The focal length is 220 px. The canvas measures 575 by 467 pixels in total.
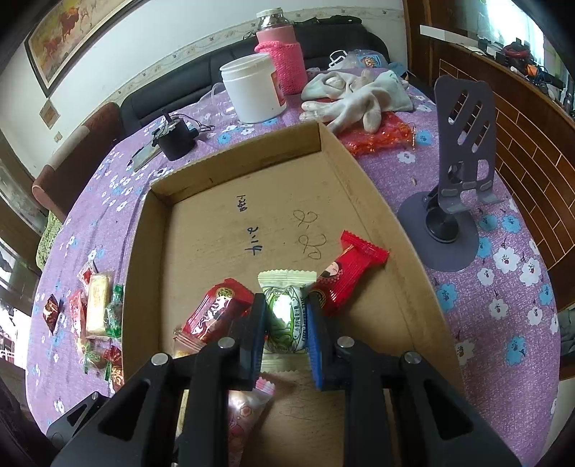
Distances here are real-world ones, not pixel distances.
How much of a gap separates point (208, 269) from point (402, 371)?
0.163 m

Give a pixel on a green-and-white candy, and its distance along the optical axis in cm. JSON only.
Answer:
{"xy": [286, 313], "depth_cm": 10.6}

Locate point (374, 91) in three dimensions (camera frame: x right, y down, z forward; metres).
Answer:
(0.111, -0.188, 0.213)

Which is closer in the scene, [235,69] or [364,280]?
[364,280]

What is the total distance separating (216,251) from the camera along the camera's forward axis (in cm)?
18.9

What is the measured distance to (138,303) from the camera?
0.155 metres

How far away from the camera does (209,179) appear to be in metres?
0.230

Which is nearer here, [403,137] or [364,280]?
[364,280]

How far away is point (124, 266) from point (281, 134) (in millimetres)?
240

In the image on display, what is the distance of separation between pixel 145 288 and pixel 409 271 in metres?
0.211

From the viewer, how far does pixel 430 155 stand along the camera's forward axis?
7.44 inches

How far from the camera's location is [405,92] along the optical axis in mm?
227

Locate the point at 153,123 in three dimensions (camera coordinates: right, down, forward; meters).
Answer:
(-0.399, -0.358, 0.507)

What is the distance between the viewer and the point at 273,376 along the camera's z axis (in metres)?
0.125

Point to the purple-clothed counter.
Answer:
[503,273]

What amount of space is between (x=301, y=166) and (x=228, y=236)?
0.340 ft

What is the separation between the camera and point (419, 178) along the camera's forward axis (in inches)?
7.25

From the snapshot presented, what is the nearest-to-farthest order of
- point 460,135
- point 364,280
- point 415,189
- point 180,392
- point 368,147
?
point 180,392 < point 460,135 < point 364,280 < point 415,189 < point 368,147

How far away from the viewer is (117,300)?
18.7 centimetres
